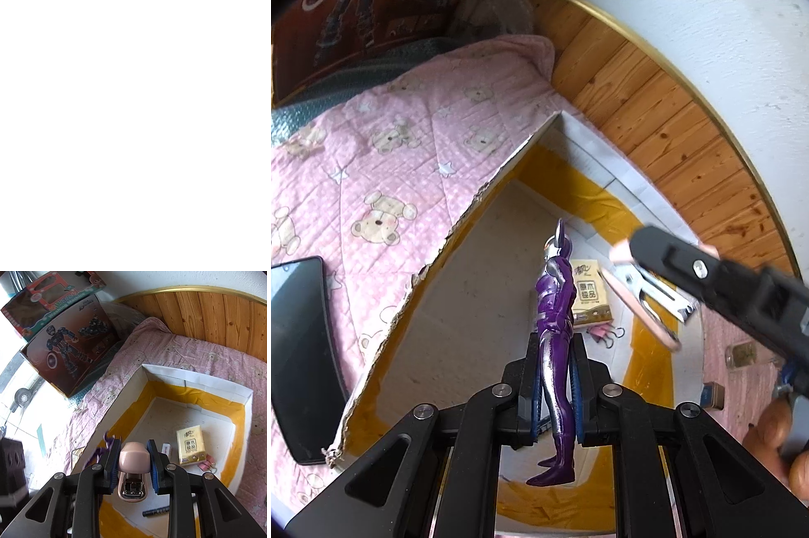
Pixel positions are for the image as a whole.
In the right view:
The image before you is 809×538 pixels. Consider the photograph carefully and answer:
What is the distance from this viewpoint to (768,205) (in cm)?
40.1

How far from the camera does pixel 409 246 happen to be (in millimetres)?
218

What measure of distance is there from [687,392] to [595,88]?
56.6 cm

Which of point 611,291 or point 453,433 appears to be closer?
point 453,433

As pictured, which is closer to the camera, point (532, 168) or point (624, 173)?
point (624, 173)

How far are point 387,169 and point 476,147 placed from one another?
0.123 metres

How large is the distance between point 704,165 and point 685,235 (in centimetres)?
31.3

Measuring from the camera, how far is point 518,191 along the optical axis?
0.301m

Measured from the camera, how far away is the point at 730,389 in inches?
16.52

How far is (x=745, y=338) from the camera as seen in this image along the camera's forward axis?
21.62 inches

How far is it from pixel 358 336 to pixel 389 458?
16.2cm

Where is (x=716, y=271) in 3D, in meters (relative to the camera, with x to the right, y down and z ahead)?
(0.067, 0.001, 0.080)

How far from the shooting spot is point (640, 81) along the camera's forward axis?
388 mm

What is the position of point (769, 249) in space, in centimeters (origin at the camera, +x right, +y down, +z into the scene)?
(59.1, -5.4, 46.3)

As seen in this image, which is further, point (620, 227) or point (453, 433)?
point (620, 227)

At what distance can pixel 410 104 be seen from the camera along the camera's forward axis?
0.896 ft

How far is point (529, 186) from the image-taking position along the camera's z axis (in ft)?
0.980
